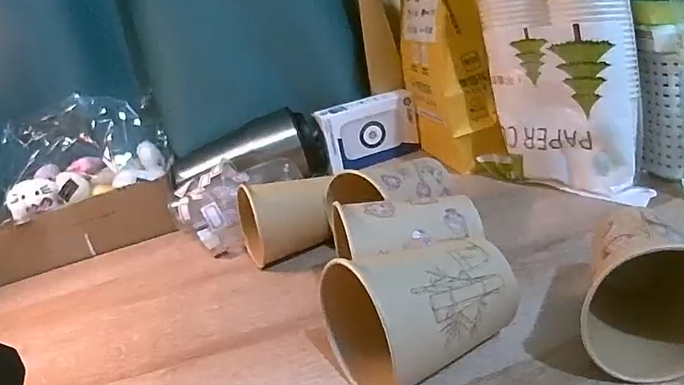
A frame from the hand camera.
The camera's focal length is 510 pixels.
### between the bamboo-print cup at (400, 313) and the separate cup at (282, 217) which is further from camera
separate cup

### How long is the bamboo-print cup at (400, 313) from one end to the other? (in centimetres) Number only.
10.0

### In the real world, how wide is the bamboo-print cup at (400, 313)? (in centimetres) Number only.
5.7

